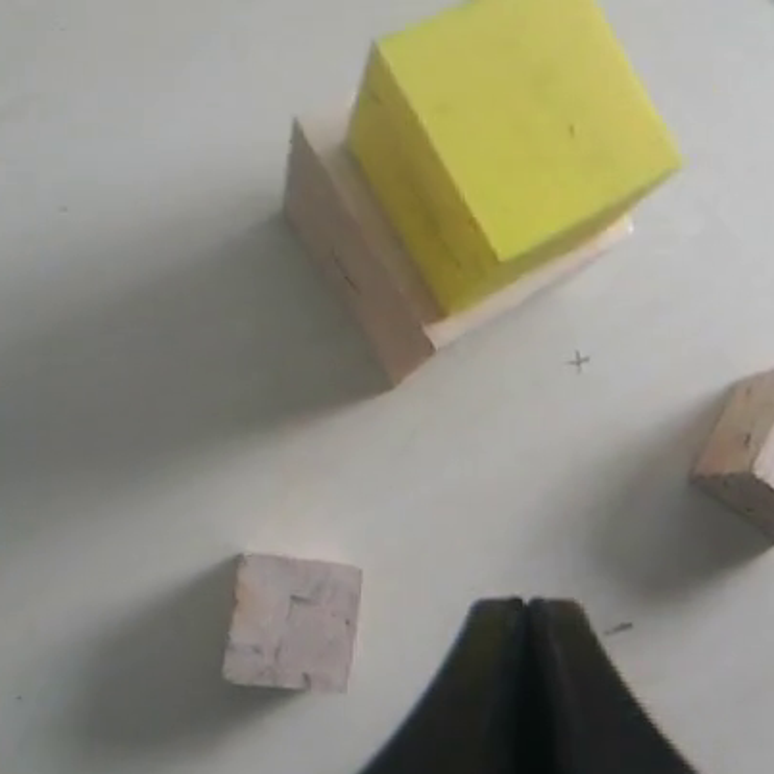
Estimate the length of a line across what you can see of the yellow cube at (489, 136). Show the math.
True size ≈ 7.9 cm
Edge pixels: (377, 199), (625, 60)
Size in the image = √((625 − 377)² + (199 − 60)²) = 284 px
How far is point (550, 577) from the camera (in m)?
0.365
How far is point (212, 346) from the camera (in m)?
0.338
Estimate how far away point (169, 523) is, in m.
0.327
